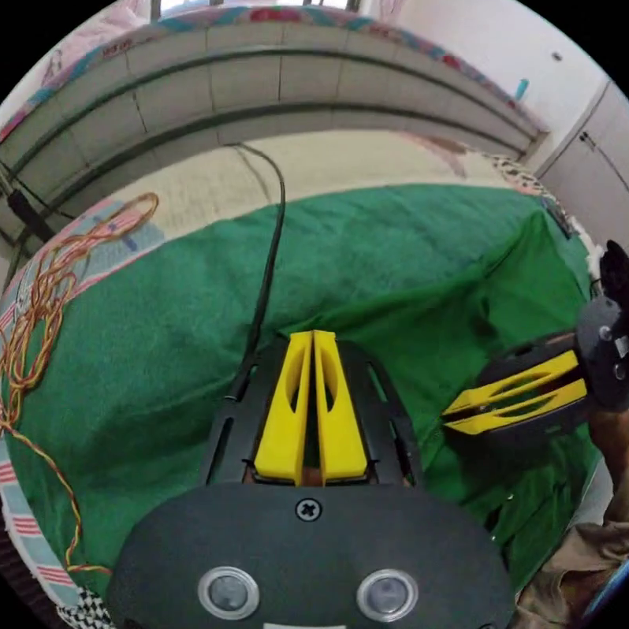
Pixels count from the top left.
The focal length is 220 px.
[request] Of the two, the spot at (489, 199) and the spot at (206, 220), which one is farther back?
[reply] the spot at (489, 199)
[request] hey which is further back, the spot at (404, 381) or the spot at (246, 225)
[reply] The spot at (246, 225) is deeper.
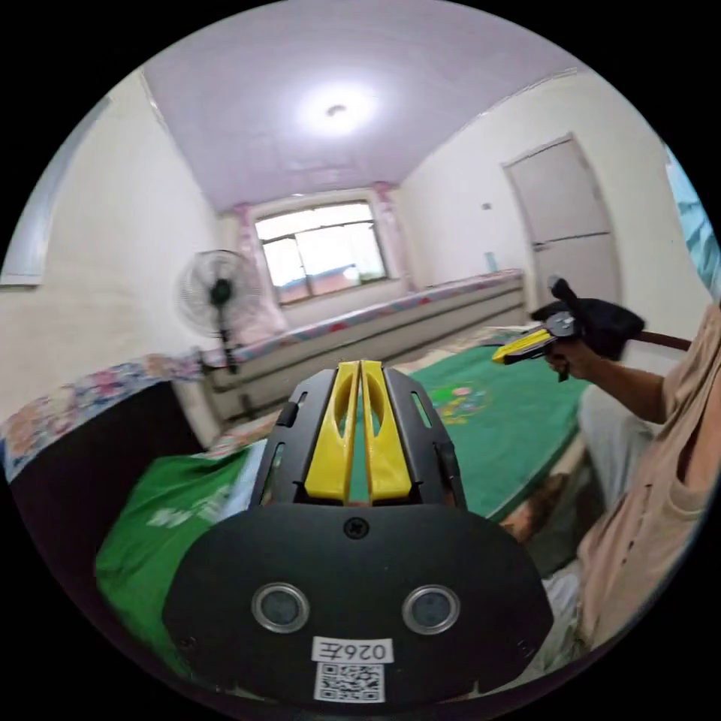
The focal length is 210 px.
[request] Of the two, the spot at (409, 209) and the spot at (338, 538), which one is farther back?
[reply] the spot at (409, 209)
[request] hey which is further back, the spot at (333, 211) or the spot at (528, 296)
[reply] The spot at (333, 211) is deeper.
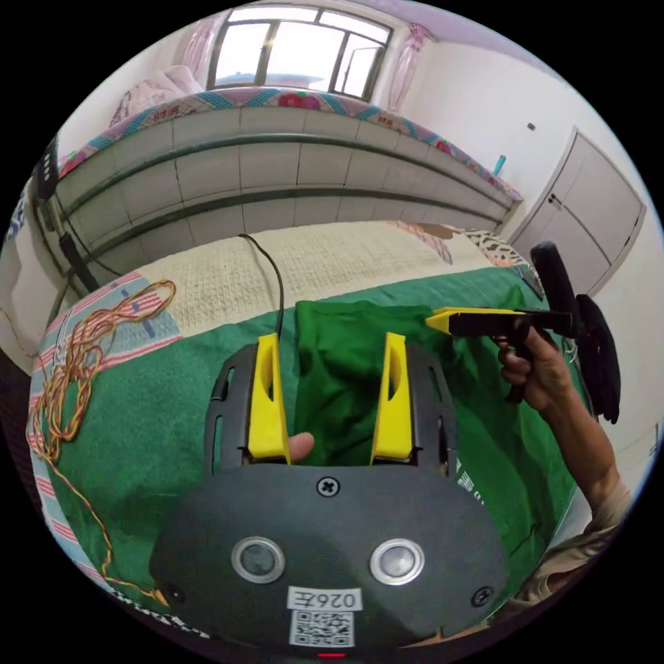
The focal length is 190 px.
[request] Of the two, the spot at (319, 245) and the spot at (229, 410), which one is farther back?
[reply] the spot at (319, 245)
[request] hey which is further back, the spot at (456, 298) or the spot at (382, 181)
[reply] The spot at (382, 181) is deeper.
